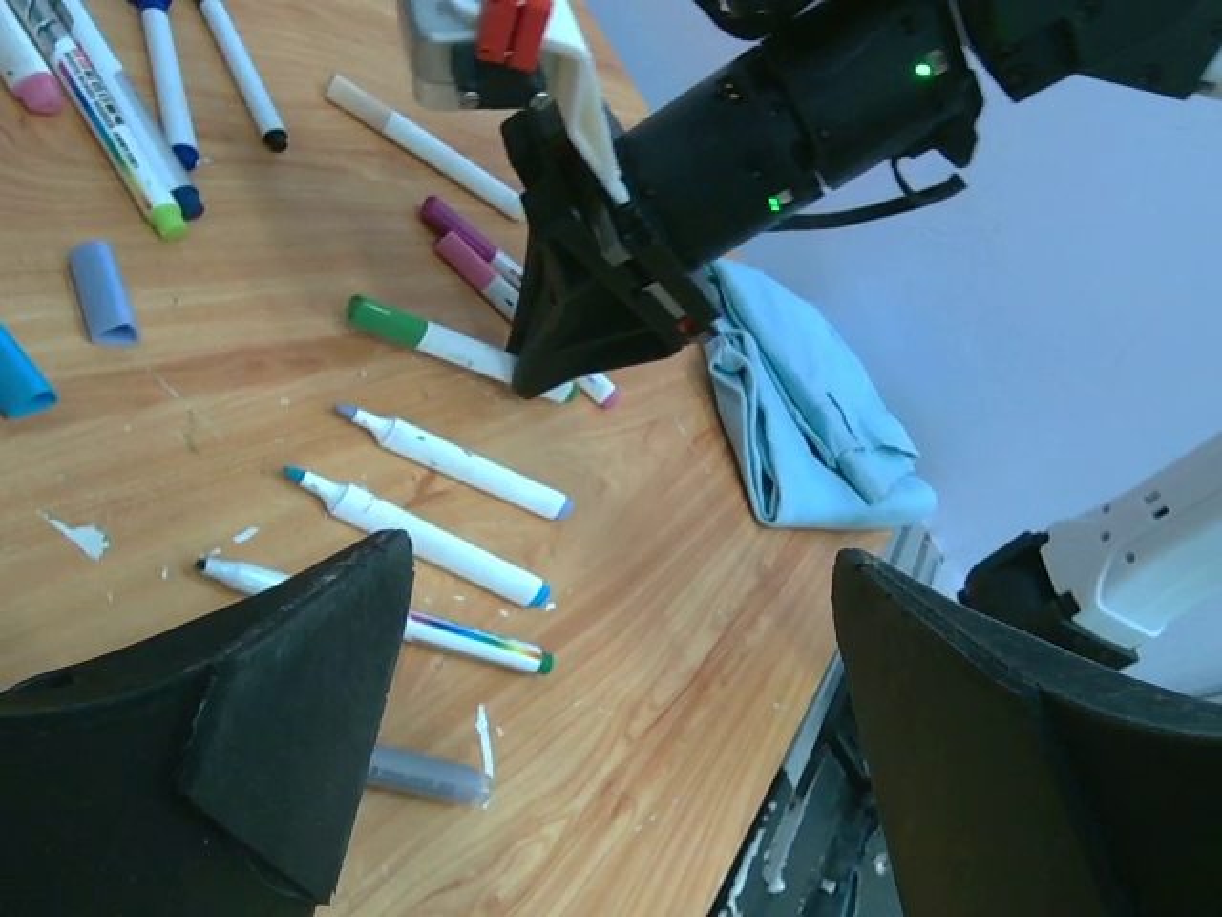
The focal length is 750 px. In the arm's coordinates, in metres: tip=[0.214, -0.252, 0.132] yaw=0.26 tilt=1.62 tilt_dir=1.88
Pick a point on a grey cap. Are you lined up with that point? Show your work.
Grey cap: at (430, 774)
Going straight down, the gripper lands at: (312, 737)
Gap right in the picture ≈ 0.036 m
Gap up in the picture ≈ -0.002 m
Picture right, in the arm's axes = (cos(yaw), sin(yaw)) = (cos(0.26), sin(0.26)) = (0.966, 0.257)
Picture up, in the arm's axes = (-sin(yaw), cos(yaw)) = (-0.257, 0.966)
Move = gap right × picture right + gap up × picture up = 0.036 × (0.966, 0.257) + (-0.002) × (-0.257, 0.966) = (0.035, 0.007) m
Target = tip + move = (0.214, -0.252) + (0.035, 0.007) = (0.249, -0.245) m
Length of the move = √(0.035² + 0.007²) = 0.036 m
Lined up (within 0.02 m)? 0.036 ≥ 0.02, so no
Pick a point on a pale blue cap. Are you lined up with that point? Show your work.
Pale blue cap: at (105, 291)
Going straight down, the gripper lands at: (312, 737)
Gap right in the picture ≈ -0.108 m
Gap up in the picture ≈ 0.095 m
Picture right, in the arm's axes = (cos(yaw), sin(yaw)) = (cos(0.26), sin(0.26)) = (0.966, 0.257)
Picture up, in the arm's axes = (-sin(yaw), cos(yaw)) = (-0.257, 0.966)
Move = gap right × picture right + gap up × picture up = -0.108 × (0.966, 0.257) + 0.095 × (-0.257, 0.966) = (-0.129, 0.064) m
Target = tip + move = (0.214, -0.252) + (-0.129, 0.064) = (0.085, -0.188) m
Length of the move = √((-0.129)² + 0.064²) = 0.144 m
Lined up (within 0.02 m)? 0.144 ≥ 0.02, so no
